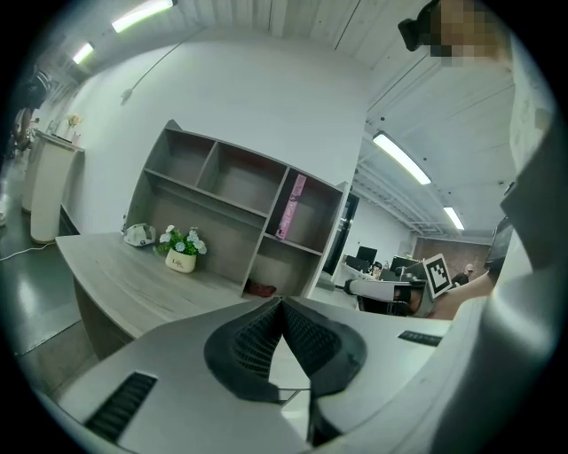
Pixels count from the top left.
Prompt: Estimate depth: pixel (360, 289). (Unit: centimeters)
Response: It's about 19.1 cm away.

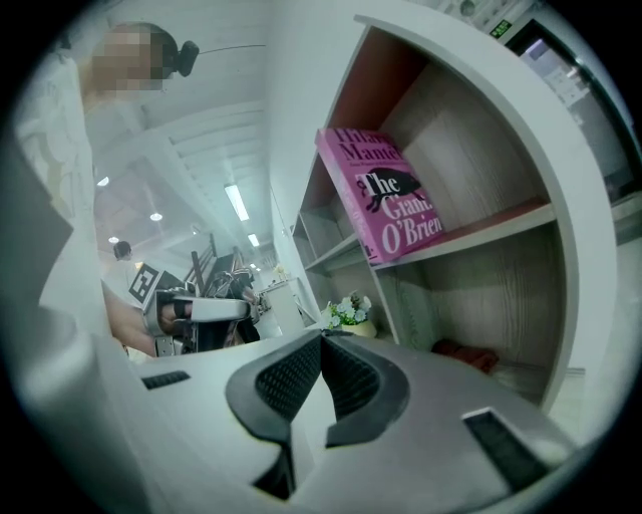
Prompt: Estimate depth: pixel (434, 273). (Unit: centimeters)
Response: It's about 28.0 cm away.

